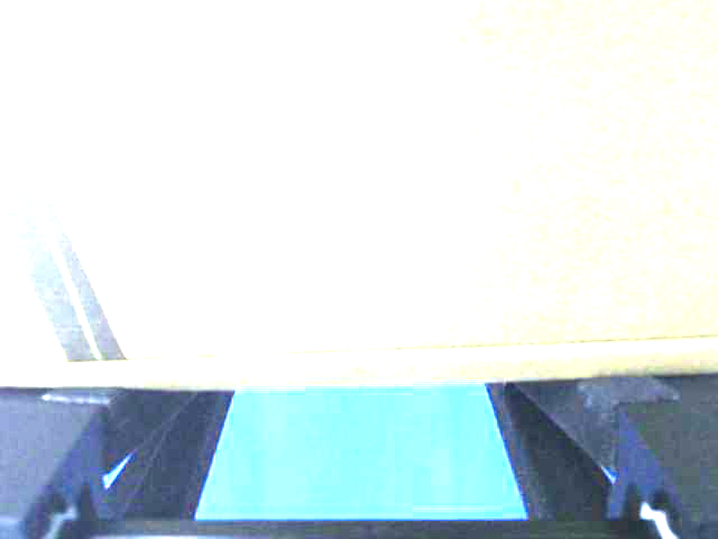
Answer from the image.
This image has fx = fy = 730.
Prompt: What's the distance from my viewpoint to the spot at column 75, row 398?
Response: Somewhere near 10 centimetres.

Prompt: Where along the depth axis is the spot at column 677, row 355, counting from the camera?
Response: Close to 10 centimetres.

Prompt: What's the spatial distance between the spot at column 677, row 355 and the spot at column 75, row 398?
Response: Roughly 8 centimetres in a straight line.

